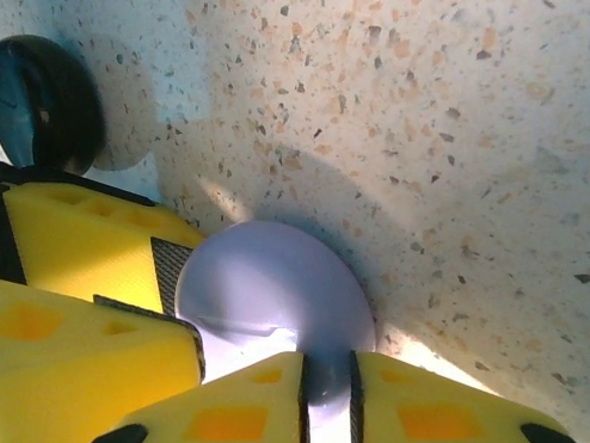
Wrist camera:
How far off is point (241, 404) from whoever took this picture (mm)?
71 mm.
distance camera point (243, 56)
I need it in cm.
10.6 cm.
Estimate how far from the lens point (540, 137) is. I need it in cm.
7.0 cm.
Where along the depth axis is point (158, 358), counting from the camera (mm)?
87 mm.
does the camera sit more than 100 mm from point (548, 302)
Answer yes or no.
No.
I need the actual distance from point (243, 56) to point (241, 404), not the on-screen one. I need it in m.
0.073 m.
